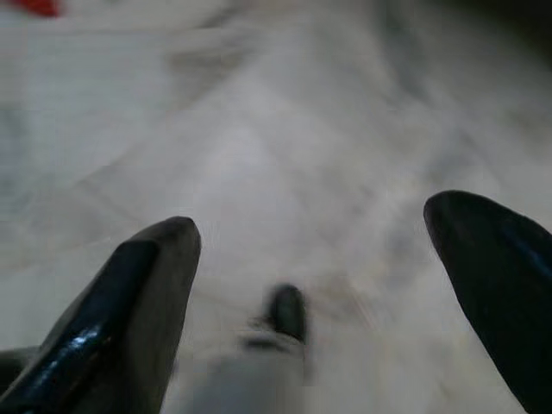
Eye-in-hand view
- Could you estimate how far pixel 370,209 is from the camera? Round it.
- 70 cm
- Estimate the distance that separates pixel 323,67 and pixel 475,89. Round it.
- 37 cm
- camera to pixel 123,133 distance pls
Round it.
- 85 cm
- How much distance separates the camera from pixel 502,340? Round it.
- 7 cm
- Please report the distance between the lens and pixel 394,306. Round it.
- 69 cm
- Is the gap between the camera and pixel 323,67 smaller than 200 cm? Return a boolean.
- true
